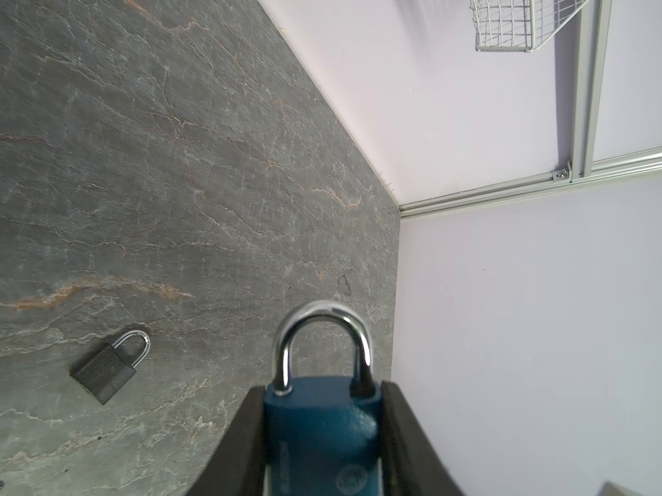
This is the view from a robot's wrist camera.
Q1. Let me know the depth of the blue padlock near x=320, y=429. A rough figure will do. Reply in plain English.
A1. Looks like 8 cm.

Q2. Let me know whether the surface at x=358, y=211 is farther from the camera than 100 cm. Reply YES or NO.
A2. NO.

Q3. Which is at a greater distance from the camera, the surface at x=237, y=302 or the surface at x=459, y=218? Reply in plain English.
A3. The surface at x=459, y=218, I'd say.

Q4. Which is closer to where the photo was taken from, the surface at x=281, y=371 or the surface at x=240, y=189? Reply in plain English.
A4. the surface at x=281, y=371

Q5. From the viewpoint of this shot, is the surface at x=573, y=281 under 30 cm away? Reply YES or NO.
A5. NO.

Q6. Camera distance of the surface at x=193, y=49? A rough figure will do. Reply in plain English.
A6. It's about 30 cm away.

